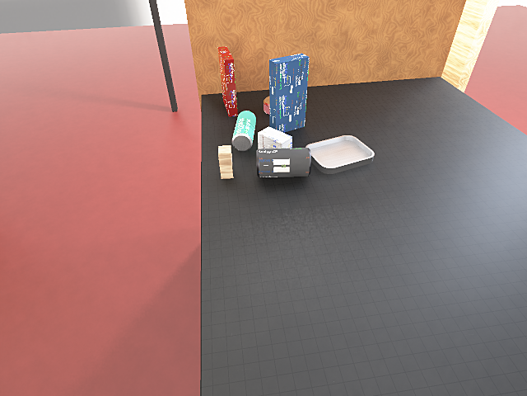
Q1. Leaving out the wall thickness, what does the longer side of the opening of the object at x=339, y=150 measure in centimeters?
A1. 14.0

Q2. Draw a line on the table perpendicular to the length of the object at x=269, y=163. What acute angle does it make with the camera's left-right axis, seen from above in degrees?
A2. 90

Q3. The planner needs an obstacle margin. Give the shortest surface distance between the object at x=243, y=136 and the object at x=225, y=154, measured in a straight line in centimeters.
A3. 8.0

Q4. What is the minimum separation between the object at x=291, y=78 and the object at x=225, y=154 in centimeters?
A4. 19.6

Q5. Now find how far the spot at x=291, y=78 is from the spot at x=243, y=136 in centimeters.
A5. 19.4

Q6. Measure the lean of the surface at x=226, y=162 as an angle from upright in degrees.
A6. 0

